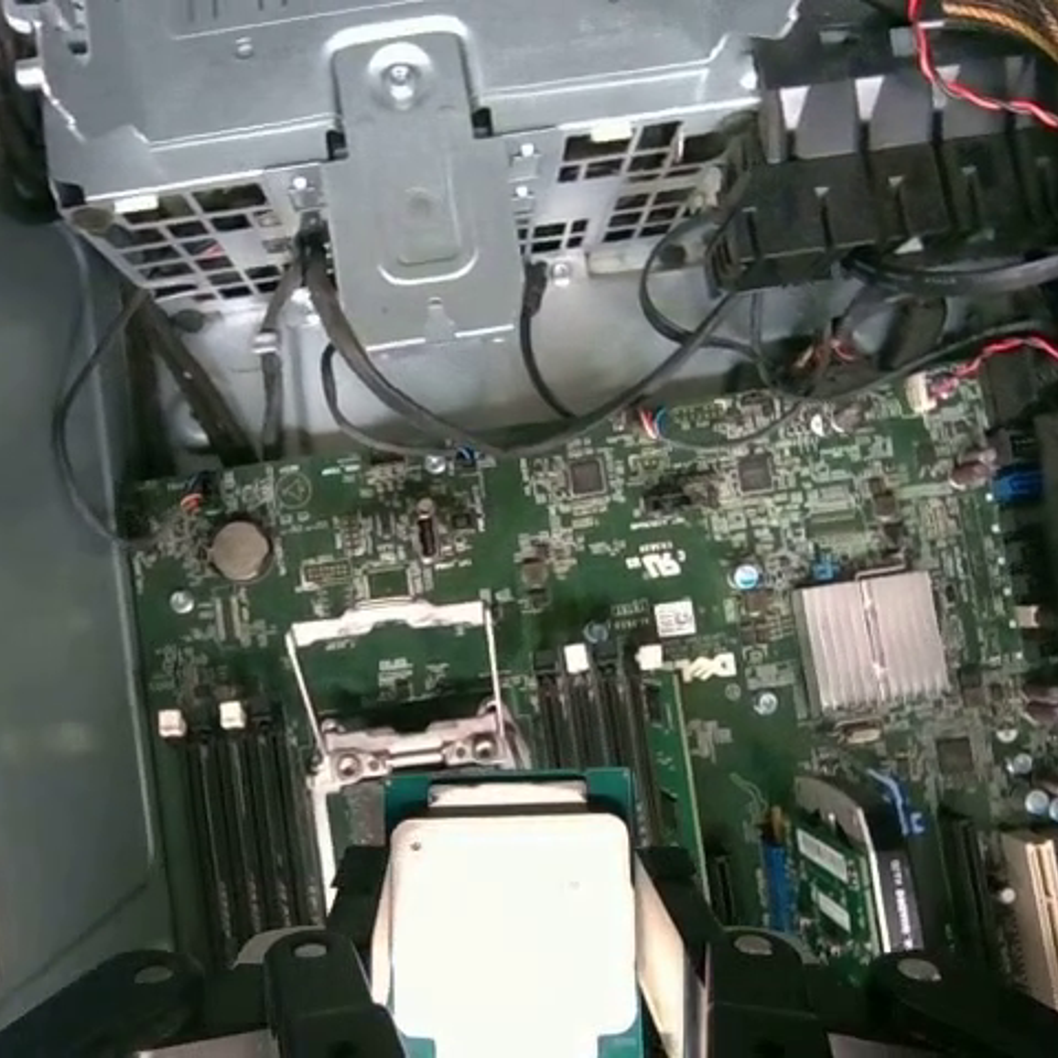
### In the real world, how wide is the finned alu heatsink?
(A) 46 mm (B) 28 mm
(A)

### What's the camera depth reading for the finned alu heatsink?
(A) 1062 mm (B) 291 mm (C) 556 mm (D) 153 mm
(B)

### the cpu cover vs the drive cage, which is further away
(A) the drive cage (B) the cpu cover
(B)

